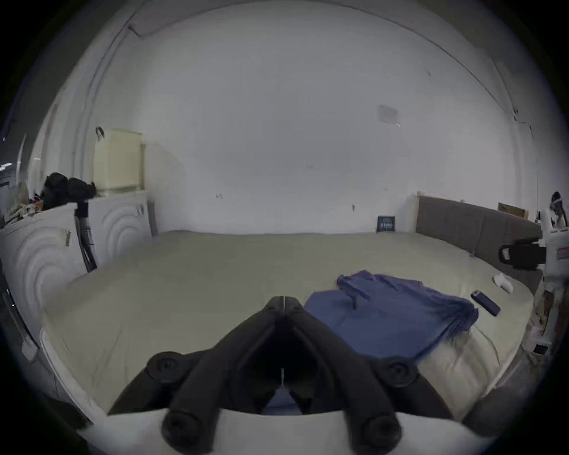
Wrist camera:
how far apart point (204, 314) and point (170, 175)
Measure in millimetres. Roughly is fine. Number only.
1197
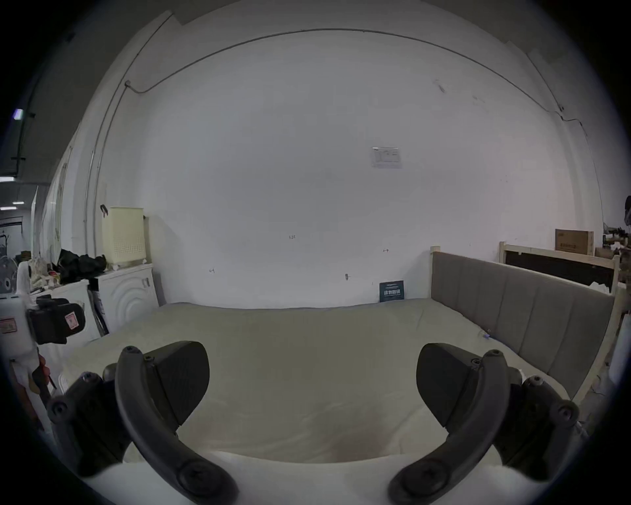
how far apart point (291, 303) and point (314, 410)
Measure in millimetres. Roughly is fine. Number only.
876
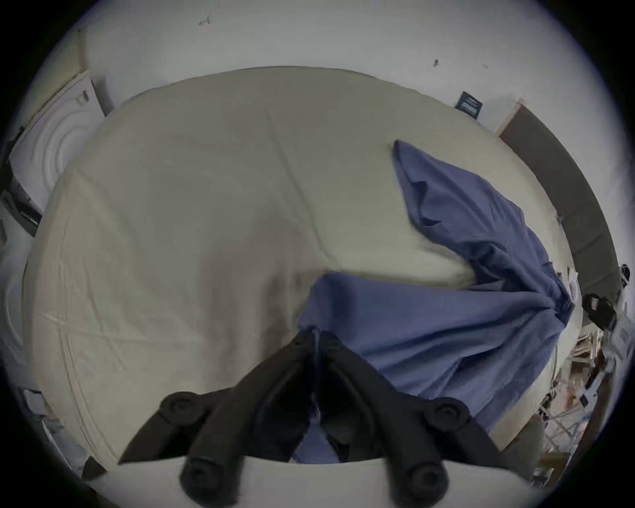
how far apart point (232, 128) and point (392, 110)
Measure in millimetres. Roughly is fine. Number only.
355
